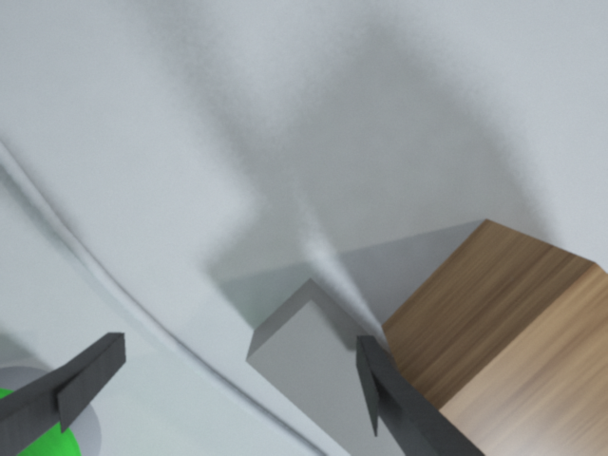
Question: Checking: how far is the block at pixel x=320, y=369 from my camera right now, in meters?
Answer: Estimated at 0.138 meters.

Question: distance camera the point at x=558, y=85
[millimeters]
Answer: Roughly 141 millimeters from the viewpoint.

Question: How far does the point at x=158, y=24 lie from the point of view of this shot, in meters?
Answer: Around 0.137 meters.

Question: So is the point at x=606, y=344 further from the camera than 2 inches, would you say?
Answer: yes

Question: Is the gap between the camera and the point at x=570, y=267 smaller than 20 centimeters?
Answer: yes

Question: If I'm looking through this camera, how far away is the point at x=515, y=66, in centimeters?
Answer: 13.9 centimeters.

